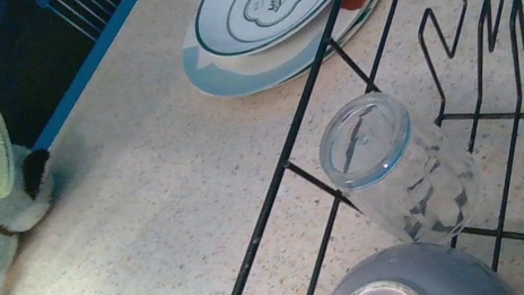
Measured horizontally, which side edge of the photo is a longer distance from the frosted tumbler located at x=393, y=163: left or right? left
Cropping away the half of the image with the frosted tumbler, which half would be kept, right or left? left
